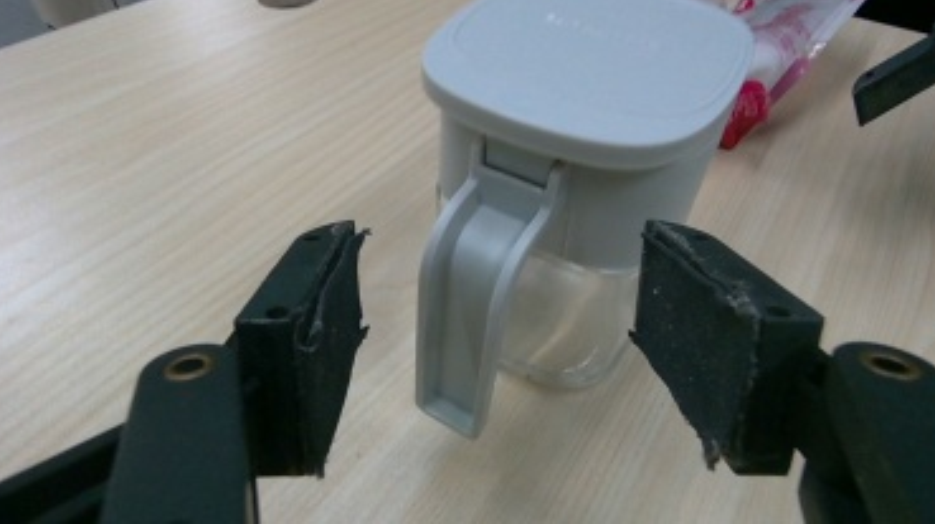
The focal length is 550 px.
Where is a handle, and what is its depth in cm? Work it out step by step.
Pixel: (497, 211)
Endpoints: (421, 268), (510, 299)
Apparent size = sqrt((510 - 421)^2 + (299 - 268)^2) = 94 px
True size: about 2.1 cm
Depth = focal length * true size / apparent size = 550 * 2.1 / 94 = 12.3 cm
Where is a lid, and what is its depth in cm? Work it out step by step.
Pixel: (584, 64)
Endpoints: (445, 27), (727, 107)
Apparent size = sqrt((727 - 445)^2 + (107 - 27)^2) = 293 px
True size: about 7.2 cm
Depth = focal length * true size / apparent size = 550 * 7.2 / 293 = 13.5 cm
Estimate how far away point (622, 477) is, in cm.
17.3
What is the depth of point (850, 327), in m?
0.216
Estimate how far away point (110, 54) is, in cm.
36.8
